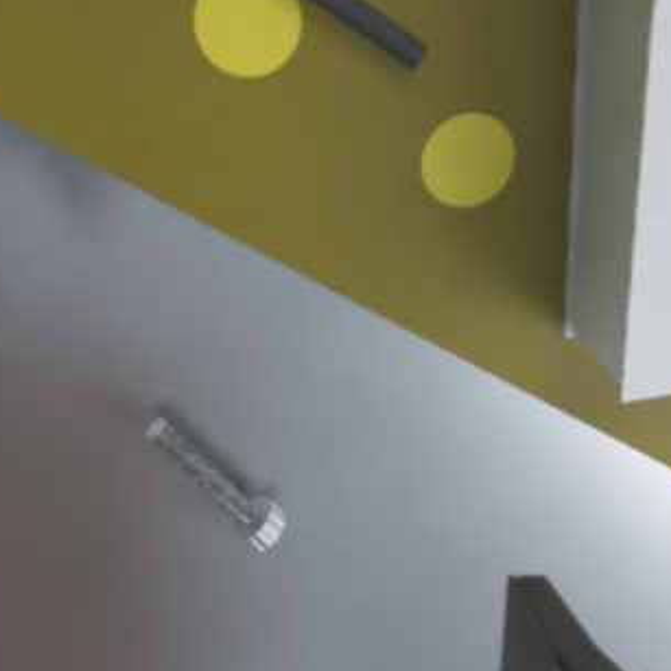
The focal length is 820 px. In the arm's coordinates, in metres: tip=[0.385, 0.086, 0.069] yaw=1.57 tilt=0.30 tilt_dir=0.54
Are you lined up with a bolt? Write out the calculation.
Bolt: pixel (250, 516)
Going straight down, the gripper lands at: (220, 320)
Offset right in the image ≈ 0.007 m
Offset up in the image ≈ -0.054 m
Image right, in the arm's axes = (cos(yaw), sin(yaw)) = (cos(1.57), sin(1.57)) = (0.001, 1.000)
Image up, in the arm's axes = (-sin(yaw), cos(yaw)) = (-1.000, 0.001)
Move = offset right × image right + offset up × image up = 0.007 × (0.001, 1.000) + (-0.054) × (-1.000, 0.001) = (0.054, 0.007) m
New position = tip + move = (0.385, 0.086) + (0.054, 0.007) = (0.439, 0.093) m
Distance to move = √(0.054² + 0.007²) = 0.054 m
Lined up (within 0.02 m)? 0.054 ≥ 0.02, so no
